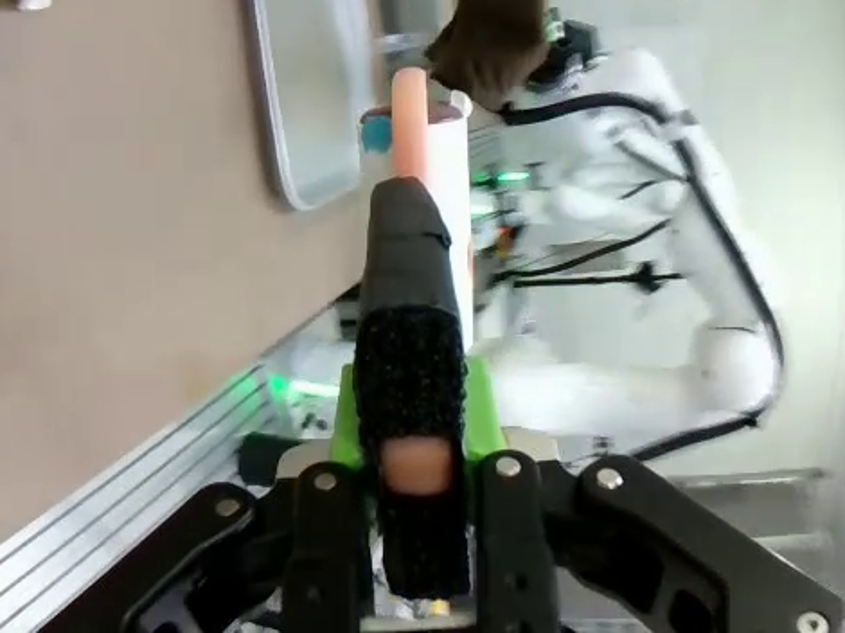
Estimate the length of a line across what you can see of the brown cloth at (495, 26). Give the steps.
Real size ≈ 9.4 cm
Endpoints: (456, 14), (546, 43)
Apparent size = √((546 − 456)² + (43 − 14)²) = 95 px
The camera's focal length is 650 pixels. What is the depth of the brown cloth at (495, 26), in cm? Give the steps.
Distance from the camera = focal length × real size / apparent size = 650 × 9.4 / 95 = 64.3 cm
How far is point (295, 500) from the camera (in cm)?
10.4
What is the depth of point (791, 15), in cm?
301.3
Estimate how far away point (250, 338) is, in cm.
68.0
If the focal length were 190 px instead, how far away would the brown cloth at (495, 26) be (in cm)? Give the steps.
Distance from the camera = focal length × real size / apparent size = 190 × 9.4 / 95 = 18.8 cm
